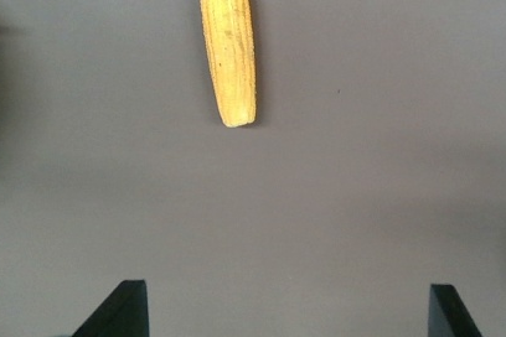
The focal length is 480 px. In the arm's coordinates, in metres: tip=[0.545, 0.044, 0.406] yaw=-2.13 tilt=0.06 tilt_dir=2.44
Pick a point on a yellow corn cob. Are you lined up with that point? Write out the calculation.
Yellow corn cob: pixel (223, 0)
Spot straight below the gripper: (314, 109)
Gap right in the image ≈ -0.091 m
Gap up in the image ≈ 0.123 m
Image right, in the arm's axes = (cos(yaw), sin(yaw)) = (cos(-2.13), sin(-2.13)) = (-0.531, -0.848)
Image up, in the arm's axes = (-sin(yaw), cos(yaw)) = (0.848, -0.531)
Move = gap right × image right + gap up × image up = -0.091 × (-0.531, -0.848) + 0.123 × (0.848, -0.531) = (0.153, 0.012) m
New position = tip + move = (0.545, 0.044) + (0.153, 0.012) = (0.698, 0.056) m
Distance to move = √(0.153² + 0.012²) = 0.153 m
Lined up (within 0.02 m)? 0.153 ≥ 0.02, so no
